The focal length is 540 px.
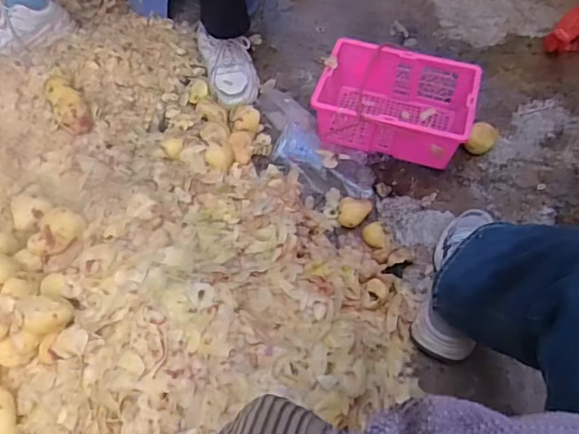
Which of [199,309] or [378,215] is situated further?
[378,215]

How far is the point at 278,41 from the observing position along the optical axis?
1266 mm

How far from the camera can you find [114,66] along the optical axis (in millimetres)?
1185

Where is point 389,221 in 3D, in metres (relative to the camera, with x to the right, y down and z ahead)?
(0.181, 0.009, 0.975)

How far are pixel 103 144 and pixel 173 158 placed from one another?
0.495 ft

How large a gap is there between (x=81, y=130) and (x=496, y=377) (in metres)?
0.86

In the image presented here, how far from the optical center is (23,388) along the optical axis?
2.663 ft

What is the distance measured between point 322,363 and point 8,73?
880 mm

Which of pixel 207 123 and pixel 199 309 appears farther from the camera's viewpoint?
pixel 207 123

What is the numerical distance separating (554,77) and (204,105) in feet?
2.45

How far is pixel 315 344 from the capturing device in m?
0.72

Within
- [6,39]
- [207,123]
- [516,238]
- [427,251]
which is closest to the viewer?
[516,238]

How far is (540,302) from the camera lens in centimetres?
46.8

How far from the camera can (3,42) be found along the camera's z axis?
3.972ft

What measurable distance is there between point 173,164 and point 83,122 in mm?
197

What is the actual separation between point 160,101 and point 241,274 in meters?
0.54

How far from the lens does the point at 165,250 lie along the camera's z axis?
82.7cm

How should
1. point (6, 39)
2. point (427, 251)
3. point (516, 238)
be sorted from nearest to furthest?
point (516, 238)
point (427, 251)
point (6, 39)

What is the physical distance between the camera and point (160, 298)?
75.4 cm

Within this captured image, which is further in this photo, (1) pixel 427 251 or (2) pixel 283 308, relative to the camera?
(1) pixel 427 251

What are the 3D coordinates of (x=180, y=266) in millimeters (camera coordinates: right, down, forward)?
(-166, 75, 815)

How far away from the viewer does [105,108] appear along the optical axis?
1.13m

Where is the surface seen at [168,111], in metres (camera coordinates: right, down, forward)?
(-0.259, -0.225, 1.152)
